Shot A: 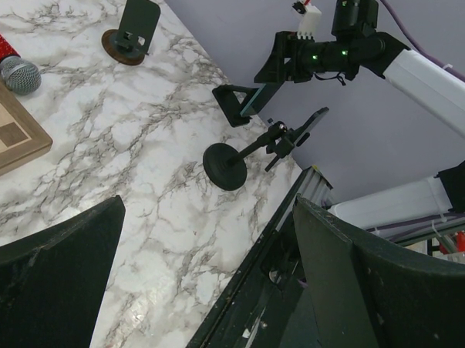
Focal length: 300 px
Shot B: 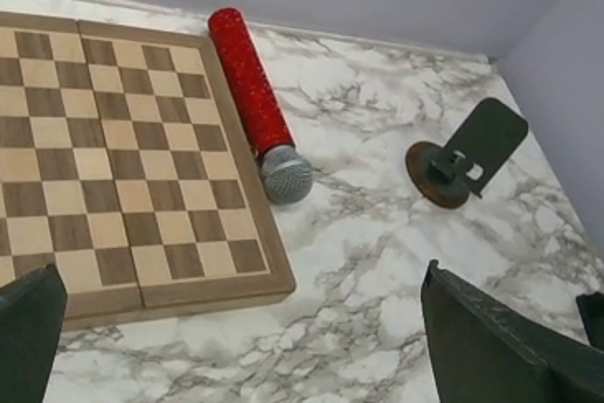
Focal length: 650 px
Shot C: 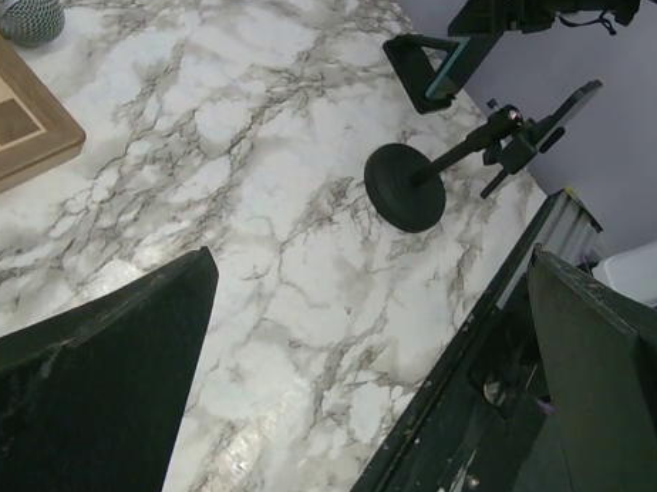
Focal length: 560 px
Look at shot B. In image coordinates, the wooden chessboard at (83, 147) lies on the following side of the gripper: left.
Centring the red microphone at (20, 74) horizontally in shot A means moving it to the right.
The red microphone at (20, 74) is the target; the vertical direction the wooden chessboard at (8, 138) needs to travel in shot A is up.
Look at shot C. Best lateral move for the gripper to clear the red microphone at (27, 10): right.
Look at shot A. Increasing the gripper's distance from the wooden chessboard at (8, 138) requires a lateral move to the right.
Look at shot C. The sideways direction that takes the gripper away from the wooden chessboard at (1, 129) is right.
